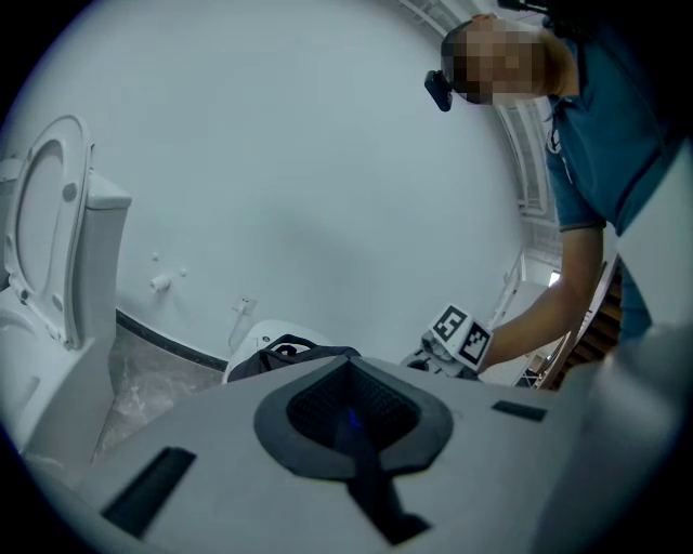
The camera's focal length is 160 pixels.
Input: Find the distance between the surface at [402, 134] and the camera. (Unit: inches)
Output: About 25.0 inches
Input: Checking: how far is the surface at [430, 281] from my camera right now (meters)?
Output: About 1.032 meters
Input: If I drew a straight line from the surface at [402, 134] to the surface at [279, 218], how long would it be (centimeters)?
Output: About 71.7 centimeters
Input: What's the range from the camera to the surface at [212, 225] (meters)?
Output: About 0.505 meters
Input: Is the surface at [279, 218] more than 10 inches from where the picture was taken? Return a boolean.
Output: True
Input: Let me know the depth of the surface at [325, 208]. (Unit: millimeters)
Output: About 645 millimeters
